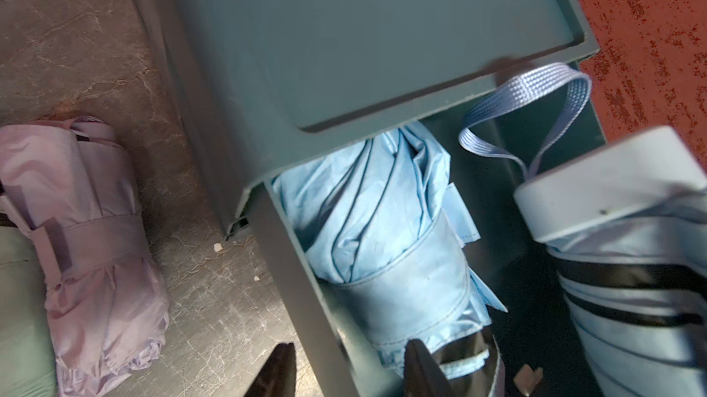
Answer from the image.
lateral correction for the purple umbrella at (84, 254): Left.
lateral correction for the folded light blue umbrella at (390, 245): Right.
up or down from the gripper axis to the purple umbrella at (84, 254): Down.
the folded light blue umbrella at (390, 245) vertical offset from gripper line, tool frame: Up by 2.6 centimeters.
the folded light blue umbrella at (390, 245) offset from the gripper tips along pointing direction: 2.0 centimeters.
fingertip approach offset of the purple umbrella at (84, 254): 8.4 centimeters.
